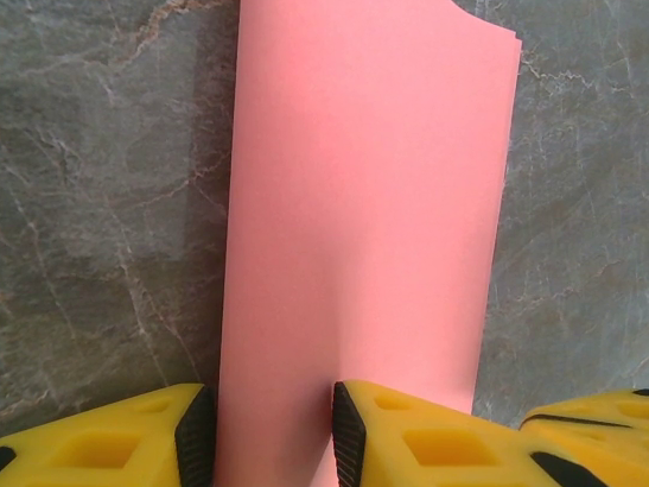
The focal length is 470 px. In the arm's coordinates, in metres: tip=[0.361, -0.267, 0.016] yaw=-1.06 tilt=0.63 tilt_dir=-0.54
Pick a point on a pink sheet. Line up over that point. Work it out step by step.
Pink sheet: at (373, 102)
Going straight down, the gripper lands at: (269, 400)
Gap right in the picture ≈ 0.025 m
Gap up in the picture ≈ 0.058 m
Picture right, in the arm's axes = (cos(yaw), sin(yaw)) = (cos(-1.06), sin(-1.06)) = (0.489, -0.872)
Picture up, in the arm's axes = (-sin(yaw), cos(yaw)) = (0.872, 0.489)
Move = gap right · picture right + gap up · picture up = 0.025 · (0.489, -0.872) + 0.058 · (0.872, 0.489) = (0.063, 0.007) m
Target = tip + move = (0.361, -0.267) + (0.063, 0.007) = (0.424, -0.260) m
Distance to move = √(0.063² + 0.007²) = 0.063 m
Lined up to begin with (within 0.02 m)? 0.063 ≥ 0.02, so no
